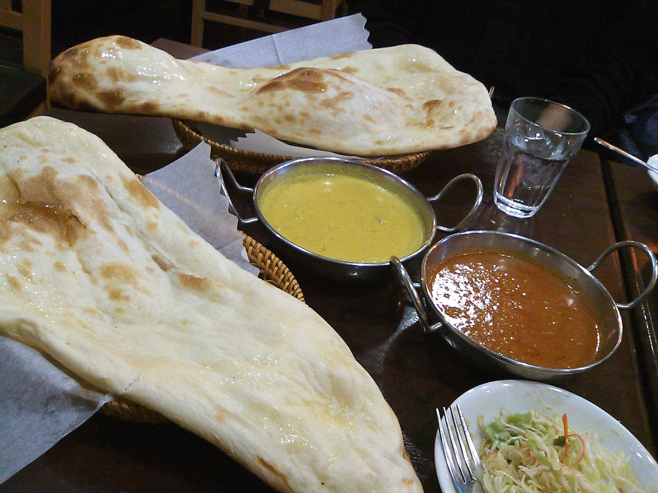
Compute the depth of the naan bread at 289,95 in camera coordinates. (Unit: cm) -> 60.0
what is distance between the drinking glass at 536,152 and the metal curry bowl at 345,169
(Unit: cm) -> 16.5
Who is nearer to the camera, the wicker bread basket at 272,160 or the orange curry sauce at 516,309? -> orange curry sauce
Depth estimate for the spot at pixel 238,353, please. (Unit: cm) -> 39.3
How far from the camera would you say the metal curry bowl at 345,169 is? (Unit: cm) -> 56.8
Find the depth of the white paper napkin at 281,56. (Unit: cm) -> 74.1
